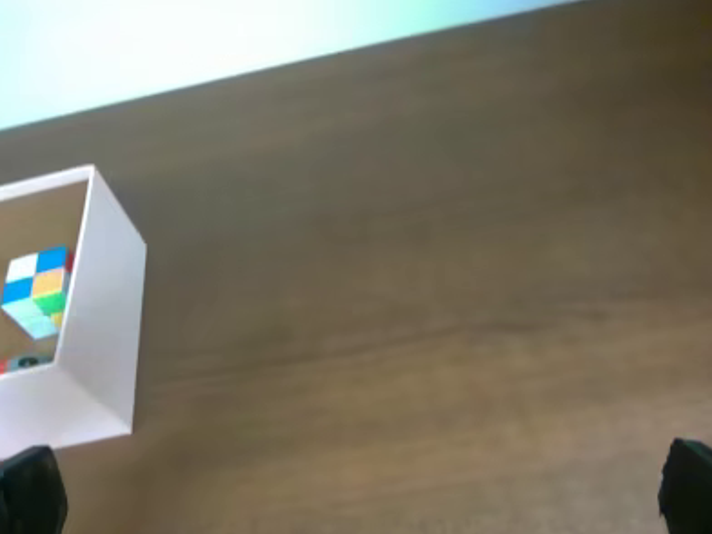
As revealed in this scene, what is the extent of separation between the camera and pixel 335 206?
0.541 m

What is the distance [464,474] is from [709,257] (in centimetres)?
25.4

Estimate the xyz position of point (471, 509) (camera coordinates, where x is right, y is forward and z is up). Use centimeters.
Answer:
(7.0, 36.2, -14.8)

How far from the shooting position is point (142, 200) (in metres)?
0.588

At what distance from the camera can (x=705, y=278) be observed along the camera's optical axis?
437mm

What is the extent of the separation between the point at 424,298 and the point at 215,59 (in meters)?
0.415

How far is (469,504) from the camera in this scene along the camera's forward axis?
1.196ft

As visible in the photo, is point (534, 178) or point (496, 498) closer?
point (496, 498)

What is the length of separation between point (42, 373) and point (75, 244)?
0.204 metres

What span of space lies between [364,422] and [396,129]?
313 millimetres

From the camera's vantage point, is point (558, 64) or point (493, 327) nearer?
point (493, 327)

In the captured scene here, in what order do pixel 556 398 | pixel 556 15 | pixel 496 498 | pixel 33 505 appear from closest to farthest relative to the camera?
pixel 33 505 → pixel 496 498 → pixel 556 398 → pixel 556 15

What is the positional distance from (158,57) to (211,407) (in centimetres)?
44.3

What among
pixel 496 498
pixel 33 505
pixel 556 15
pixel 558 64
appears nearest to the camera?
pixel 33 505

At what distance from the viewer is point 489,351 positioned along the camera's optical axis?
0.427 meters

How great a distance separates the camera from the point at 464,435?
1.285 feet

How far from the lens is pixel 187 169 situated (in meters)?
0.608

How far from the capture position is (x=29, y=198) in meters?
0.476

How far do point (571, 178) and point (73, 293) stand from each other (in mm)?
410

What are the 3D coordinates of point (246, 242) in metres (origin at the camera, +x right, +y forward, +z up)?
(-0.099, 0.530, 0.022)

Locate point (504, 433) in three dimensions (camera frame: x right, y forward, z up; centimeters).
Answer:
(9.7, 38.9, -10.9)

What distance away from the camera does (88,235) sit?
424mm

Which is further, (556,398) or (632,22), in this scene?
(632,22)
